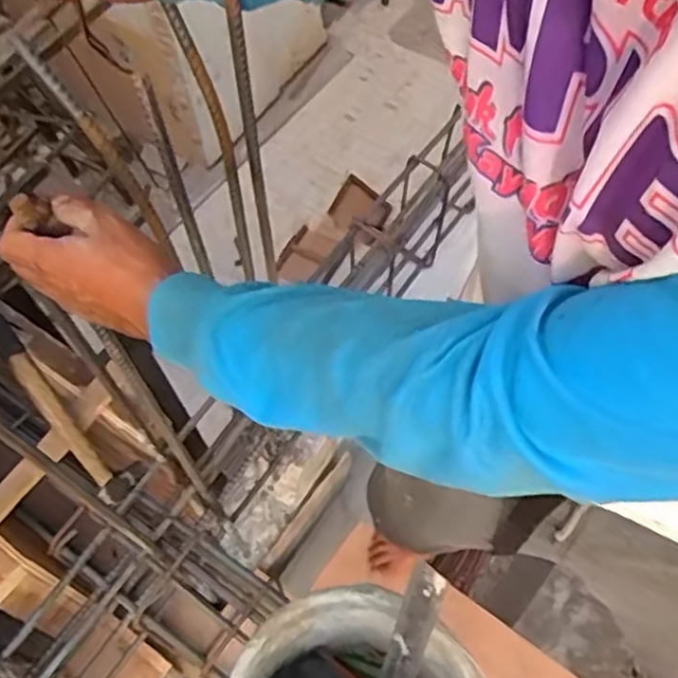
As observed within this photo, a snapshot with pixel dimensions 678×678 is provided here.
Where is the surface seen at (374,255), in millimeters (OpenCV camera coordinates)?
(63, -151, 1328)

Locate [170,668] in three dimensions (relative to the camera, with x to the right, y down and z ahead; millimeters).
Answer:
(-263, 514, 1132)

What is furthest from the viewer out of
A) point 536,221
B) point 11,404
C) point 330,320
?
point 11,404

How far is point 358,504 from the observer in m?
1.79

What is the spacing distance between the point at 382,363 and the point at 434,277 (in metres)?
1.12

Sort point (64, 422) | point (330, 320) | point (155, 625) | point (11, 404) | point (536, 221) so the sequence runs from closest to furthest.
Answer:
point (536, 221), point (330, 320), point (64, 422), point (155, 625), point (11, 404)

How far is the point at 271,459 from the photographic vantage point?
1.23 metres

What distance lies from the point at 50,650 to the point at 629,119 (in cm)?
106.1

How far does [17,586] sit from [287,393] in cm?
75.3

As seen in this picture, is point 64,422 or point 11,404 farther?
point 11,404

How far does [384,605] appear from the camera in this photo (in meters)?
0.75

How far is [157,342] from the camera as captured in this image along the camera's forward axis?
437mm

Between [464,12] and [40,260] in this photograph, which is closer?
[464,12]

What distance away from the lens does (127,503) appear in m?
0.99

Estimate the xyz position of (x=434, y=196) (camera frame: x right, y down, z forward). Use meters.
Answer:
(0.172, -0.256, 1.322)

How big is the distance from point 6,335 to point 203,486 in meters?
0.34

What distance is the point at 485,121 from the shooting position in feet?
1.17

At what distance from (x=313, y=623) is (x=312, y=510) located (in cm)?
59.6

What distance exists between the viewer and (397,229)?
4.263ft

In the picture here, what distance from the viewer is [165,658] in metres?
1.13

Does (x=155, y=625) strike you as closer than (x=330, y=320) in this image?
No

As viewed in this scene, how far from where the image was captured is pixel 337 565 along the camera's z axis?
1277 mm

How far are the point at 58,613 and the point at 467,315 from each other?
3.127 ft
